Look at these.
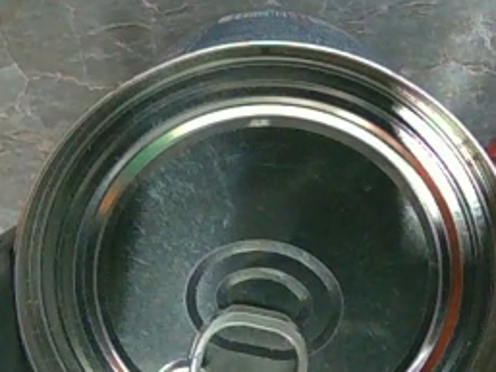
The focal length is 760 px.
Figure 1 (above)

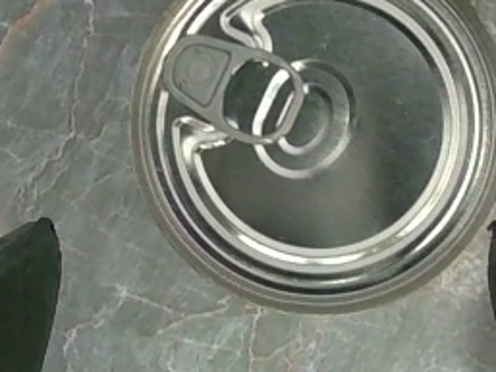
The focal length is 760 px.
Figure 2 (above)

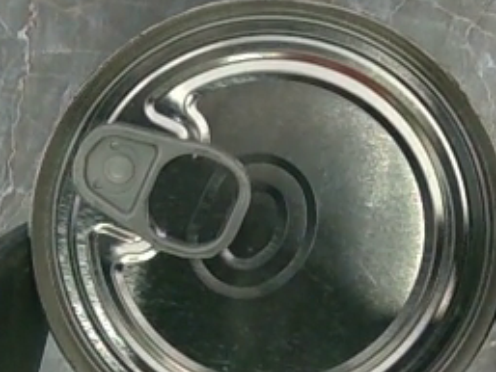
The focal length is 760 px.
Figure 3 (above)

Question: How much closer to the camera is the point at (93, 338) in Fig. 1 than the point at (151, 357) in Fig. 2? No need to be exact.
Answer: 159 millimetres

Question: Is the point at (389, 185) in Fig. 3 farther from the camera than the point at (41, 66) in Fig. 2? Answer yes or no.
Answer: No

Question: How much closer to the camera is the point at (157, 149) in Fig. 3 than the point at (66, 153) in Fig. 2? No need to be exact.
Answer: 145 millimetres

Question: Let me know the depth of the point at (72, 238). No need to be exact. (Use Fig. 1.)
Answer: 123 millimetres

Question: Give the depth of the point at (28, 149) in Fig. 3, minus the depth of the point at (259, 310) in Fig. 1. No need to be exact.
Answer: 118 millimetres

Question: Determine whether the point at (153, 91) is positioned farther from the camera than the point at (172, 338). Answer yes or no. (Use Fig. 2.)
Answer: No

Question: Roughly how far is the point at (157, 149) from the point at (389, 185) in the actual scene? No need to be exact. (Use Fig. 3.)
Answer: 42 millimetres

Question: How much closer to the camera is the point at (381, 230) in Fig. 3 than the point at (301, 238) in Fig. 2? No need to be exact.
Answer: 34 millimetres

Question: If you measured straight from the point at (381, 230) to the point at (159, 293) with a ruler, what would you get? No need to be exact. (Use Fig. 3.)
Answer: 42 millimetres

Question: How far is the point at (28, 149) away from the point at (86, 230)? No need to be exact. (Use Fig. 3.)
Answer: 115 millimetres

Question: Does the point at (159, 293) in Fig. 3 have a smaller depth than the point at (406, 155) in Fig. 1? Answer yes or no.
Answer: No

